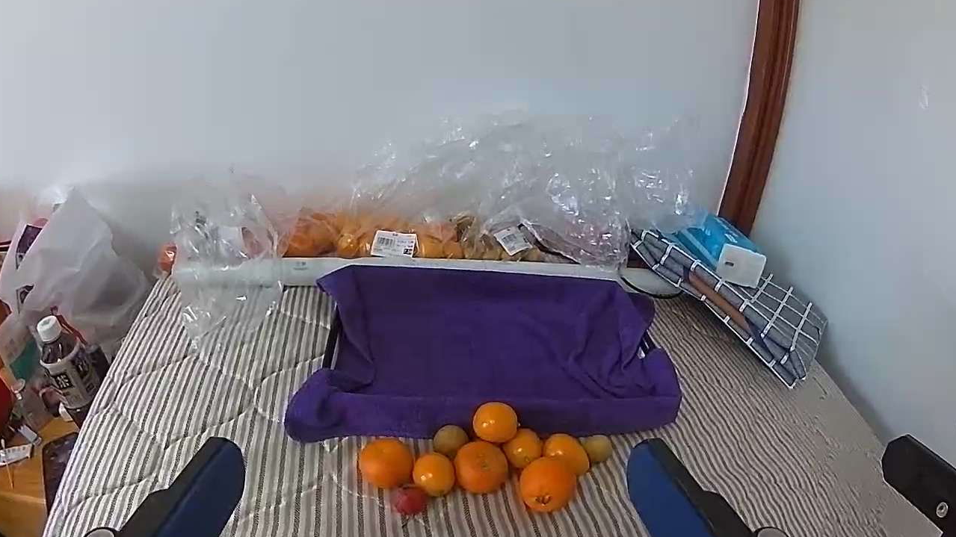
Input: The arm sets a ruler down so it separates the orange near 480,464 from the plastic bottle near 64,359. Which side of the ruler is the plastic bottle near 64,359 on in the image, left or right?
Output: left
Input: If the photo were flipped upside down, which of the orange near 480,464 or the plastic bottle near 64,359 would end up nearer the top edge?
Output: the orange
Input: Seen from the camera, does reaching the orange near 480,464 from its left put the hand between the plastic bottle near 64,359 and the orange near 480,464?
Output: yes
